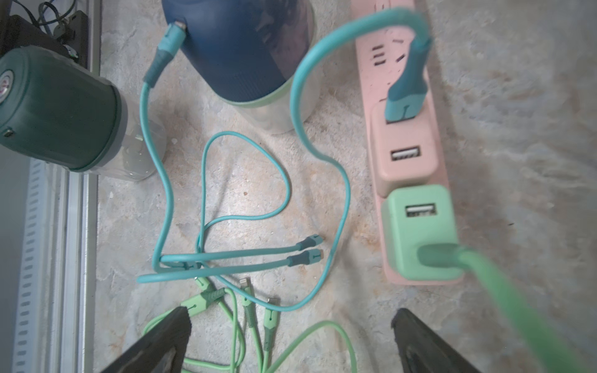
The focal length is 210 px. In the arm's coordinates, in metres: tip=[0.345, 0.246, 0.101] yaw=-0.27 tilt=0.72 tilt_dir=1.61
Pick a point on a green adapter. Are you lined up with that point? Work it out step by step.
Green adapter: at (417, 210)
Spot straight below the gripper: (315, 286)
Gap right in the image ≈ 0.060 m
Gap up in the image ≈ 0.046 m
Image right, in the arm's axes = (cos(yaw), sin(yaw)) = (cos(-0.27), sin(-0.27)) = (0.964, -0.267)
Image up, in the arm's axes = (-sin(yaw), cos(yaw)) = (0.267, 0.964)
Move = gap right × image right + gap up × image up = 0.060 × (0.964, -0.267) + 0.046 × (0.267, 0.964) = (0.070, 0.028) m
Target = tip + move = (0.345, 0.246) + (0.070, 0.028) = (0.415, 0.274) m
Length of the move = √(0.070² + 0.028²) = 0.075 m
Lined up (within 0.02 m)? 0.075 ≥ 0.02, so no
